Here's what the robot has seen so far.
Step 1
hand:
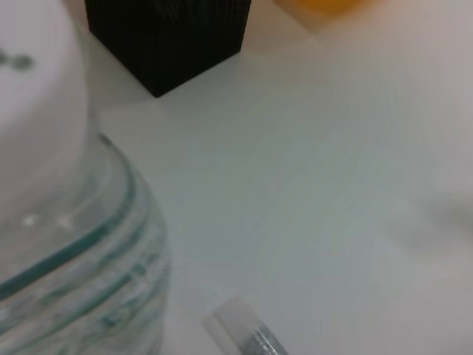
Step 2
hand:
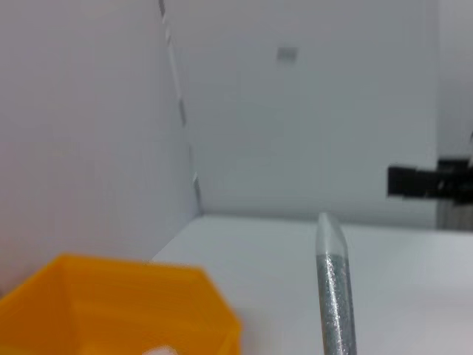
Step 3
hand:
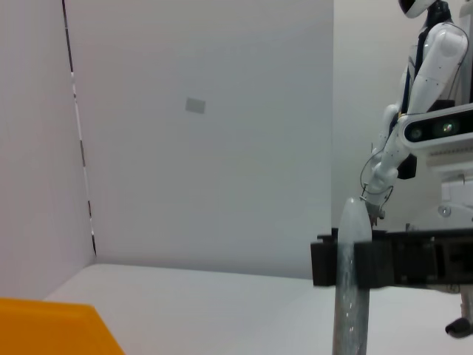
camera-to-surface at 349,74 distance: 230.6 centimeters
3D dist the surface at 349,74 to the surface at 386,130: 55.5 centimeters
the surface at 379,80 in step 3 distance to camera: 228.0 centimeters
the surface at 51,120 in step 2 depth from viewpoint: 53.7 centimeters
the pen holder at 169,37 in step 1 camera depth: 24.0 centimeters
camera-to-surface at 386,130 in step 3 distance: 186.5 centimeters
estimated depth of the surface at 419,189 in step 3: 236.7 centimeters
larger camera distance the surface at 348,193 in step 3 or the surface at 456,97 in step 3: the surface at 348,193 in step 3
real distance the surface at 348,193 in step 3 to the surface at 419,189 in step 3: 35.3 centimeters
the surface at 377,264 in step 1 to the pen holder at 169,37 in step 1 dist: 16.3 centimeters
